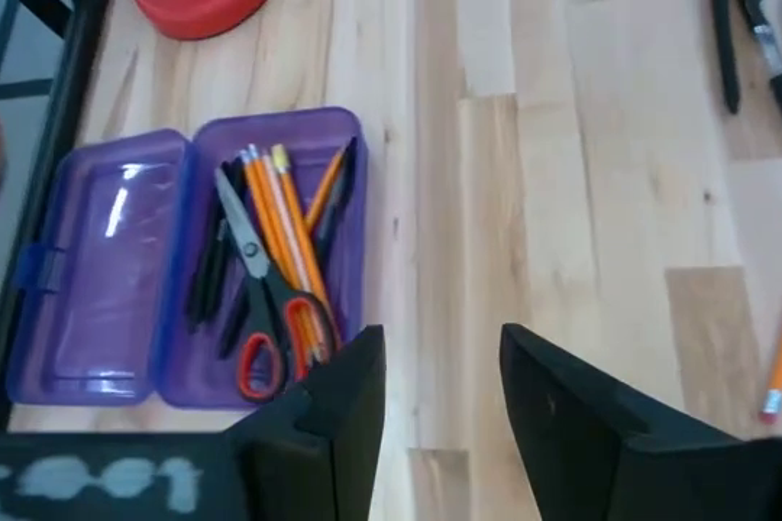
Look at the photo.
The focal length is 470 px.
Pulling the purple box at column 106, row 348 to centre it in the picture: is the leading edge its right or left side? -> Right
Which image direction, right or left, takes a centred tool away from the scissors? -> Right
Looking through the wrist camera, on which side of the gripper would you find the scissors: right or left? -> Left
